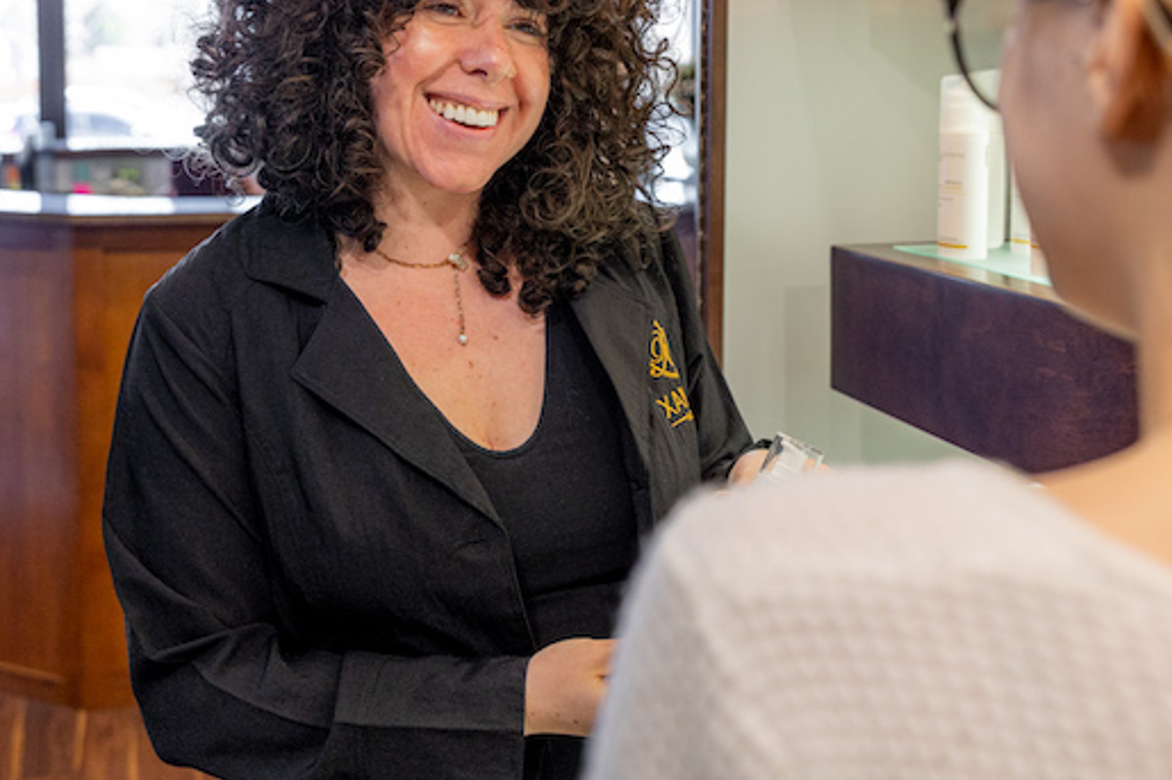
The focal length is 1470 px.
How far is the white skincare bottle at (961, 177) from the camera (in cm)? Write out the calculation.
Endpoints: (964, 81), (961, 257)
True size ≈ 25.0 cm
Size in the image = √((964 − 961)² + (257 − 81)²) = 176 px
Depth = focal length × true size ÷ size in the image = 1470 × 25.0 ÷ 176 = 208.8 cm
